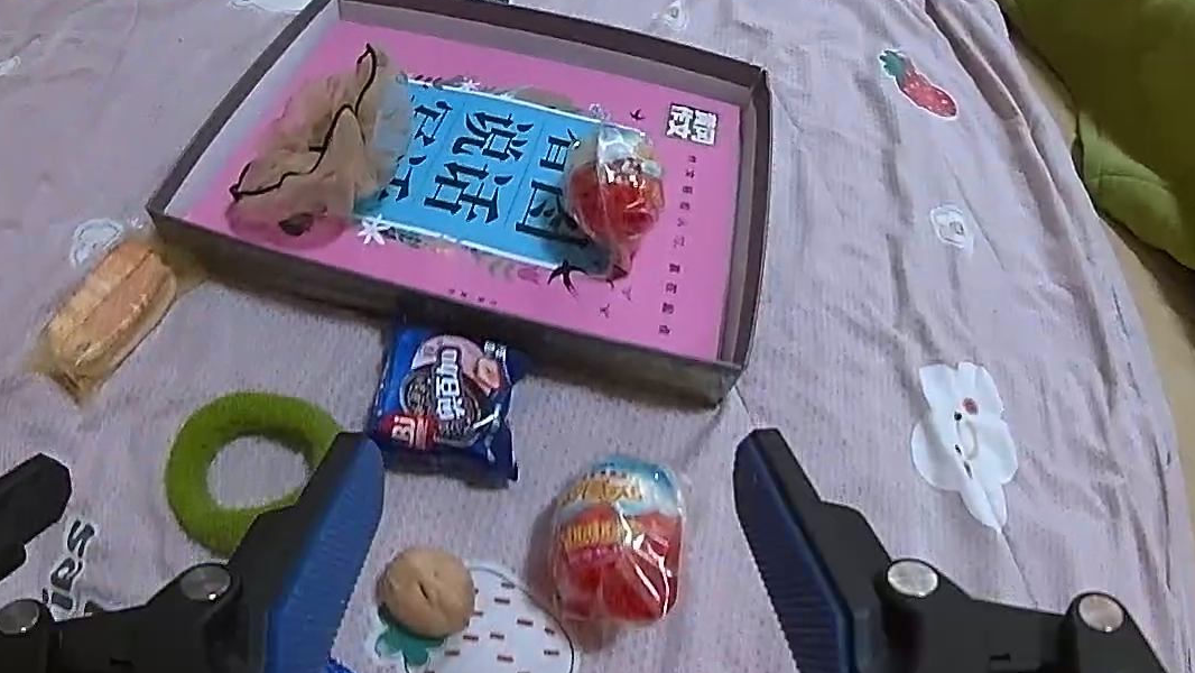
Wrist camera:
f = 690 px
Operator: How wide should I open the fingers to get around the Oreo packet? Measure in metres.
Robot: Around 0.05 meters, I'd say.
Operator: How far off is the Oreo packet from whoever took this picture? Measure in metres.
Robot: Its depth is about 0.27 meters.
